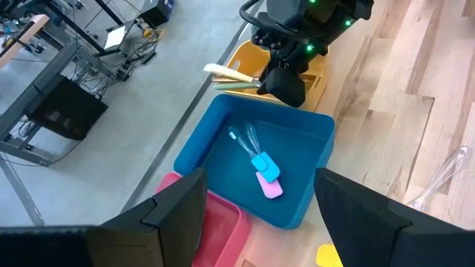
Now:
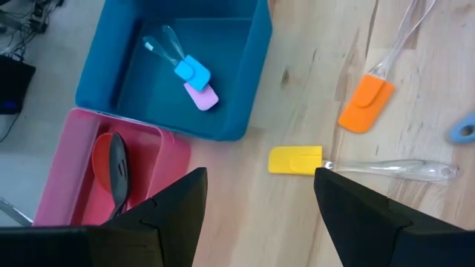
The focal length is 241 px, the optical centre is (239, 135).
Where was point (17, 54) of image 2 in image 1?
[99, 94]
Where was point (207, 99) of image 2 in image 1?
[273, 190]
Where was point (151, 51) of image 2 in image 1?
[233, 139]
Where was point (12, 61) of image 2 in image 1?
[93, 99]
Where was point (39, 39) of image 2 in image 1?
[119, 85]
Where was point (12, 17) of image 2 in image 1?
[106, 66]
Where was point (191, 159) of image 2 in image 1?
[251, 236]
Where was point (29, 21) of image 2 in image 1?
[117, 71]
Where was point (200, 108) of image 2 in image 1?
[266, 195]
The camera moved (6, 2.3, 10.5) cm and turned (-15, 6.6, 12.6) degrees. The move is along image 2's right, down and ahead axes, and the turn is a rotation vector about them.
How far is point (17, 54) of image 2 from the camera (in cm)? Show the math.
In image 1: (99, 94)
Lens distortion: small
Without the rotation = (99, 94) rotated by (15, -6.6, -12.6) degrees = (33, 60)
Disparity in x = 33 - 17 = 16 px
Pixels from centre = 33 - 239 = -206 px
Depth = (focal length * move right - pixels from centre * move ahead) / disparity = (241 * 6 - (-206) * 10.5) / 16 = (1446 - (-2163)) / 16 = 3609 / 16 = 225.6 cm
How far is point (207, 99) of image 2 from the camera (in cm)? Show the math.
In image 1: (273, 190)
Lens distortion: small
Without the rotation = (273, 190) rotated by (15, -6.6, -12.6) degrees = (249, 121)
Disparity in x = 249 - 207 = 42 px
Pixels from centre = 249 - 239 = 10 px
Depth = (focal length * move right - pixels from centre * move ahead) / disparity = (241 * 6 - 10 * 10.5) / 42 = (1446 - 105) / 42 = 1341 / 42 = 31.9 cm
